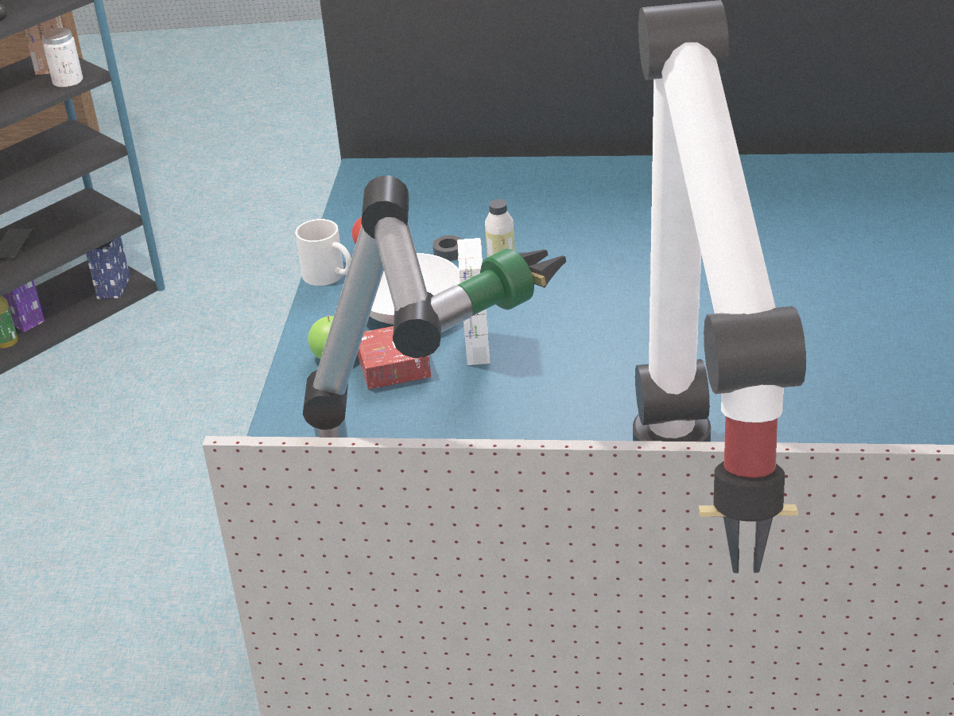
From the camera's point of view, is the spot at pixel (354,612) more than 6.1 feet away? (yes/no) Yes.
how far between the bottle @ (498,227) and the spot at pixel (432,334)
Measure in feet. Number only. 2.4
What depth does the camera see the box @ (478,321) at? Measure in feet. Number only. 8.1
